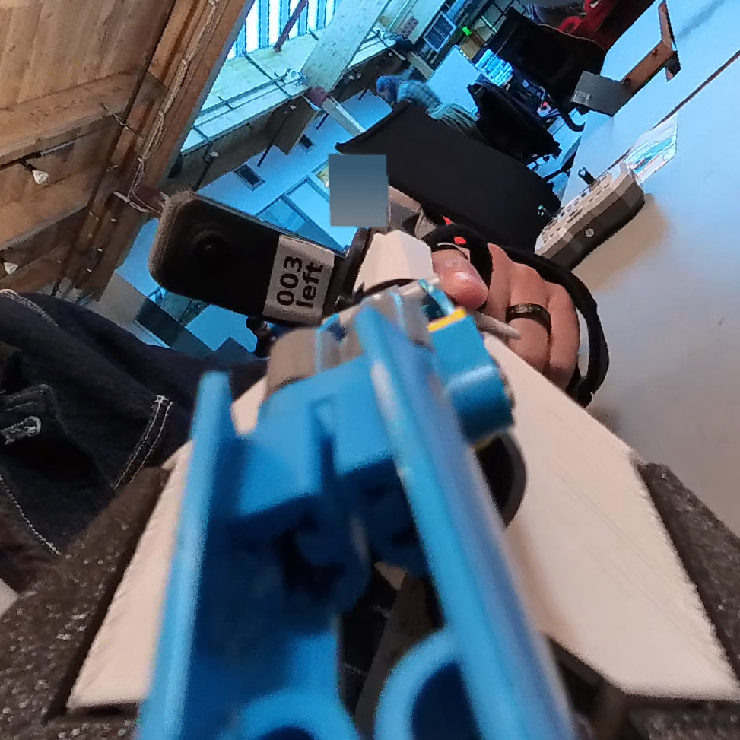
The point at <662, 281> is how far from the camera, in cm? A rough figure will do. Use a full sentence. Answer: The range from the camera to the point at <662, 281> is 38 centimeters.
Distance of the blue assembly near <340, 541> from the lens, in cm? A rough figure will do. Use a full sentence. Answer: The blue assembly near <340, 541> is at a depth of 8 centimeters.
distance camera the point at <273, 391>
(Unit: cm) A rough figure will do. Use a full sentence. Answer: Relative to the camera, the point at <273, 391> sits at a depth of 9 centimeters.
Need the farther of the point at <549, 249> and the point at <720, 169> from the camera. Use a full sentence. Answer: As for the point at <549, 249> and the point at <720, 169>, the farther away is the point at <549, 249>.
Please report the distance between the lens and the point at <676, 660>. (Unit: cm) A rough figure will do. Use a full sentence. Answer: The point at <676, 660> appears at a camera distance of 6 centimeters.
